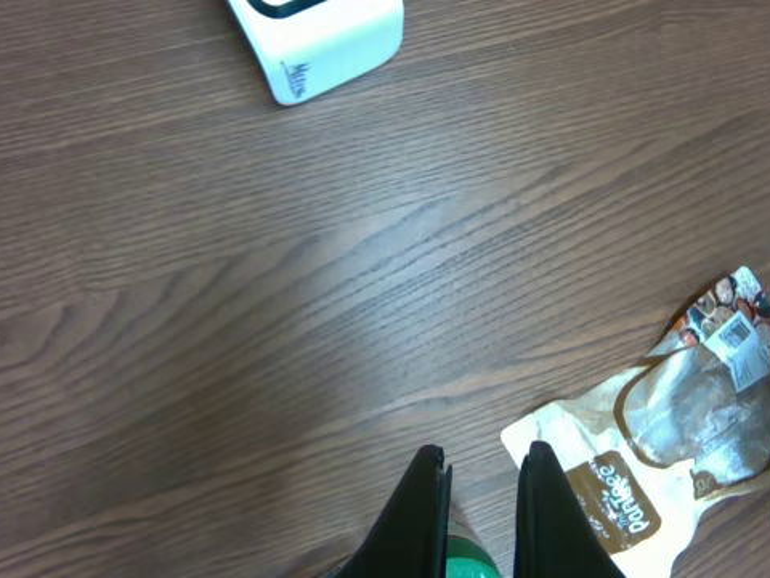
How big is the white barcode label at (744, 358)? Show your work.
Real size ≈ 4.8 cm
Endpoints: (722, 326), (759, 379)
Size in pixels = √((759 - 722)² + (379 - 326)²) = 65 px
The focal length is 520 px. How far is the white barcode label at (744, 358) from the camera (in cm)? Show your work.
Depth = focal length × real size / size in pixels = 520 × 4.8 / 65 = 38.4 cm
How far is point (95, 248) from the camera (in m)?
0.308
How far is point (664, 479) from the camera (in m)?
0.363
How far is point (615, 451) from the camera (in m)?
0.353
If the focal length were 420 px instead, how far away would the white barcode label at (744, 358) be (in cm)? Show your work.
Depth = focal length × real size / size in pixels = 420 × 4.8 / 65 = 31.0 cm
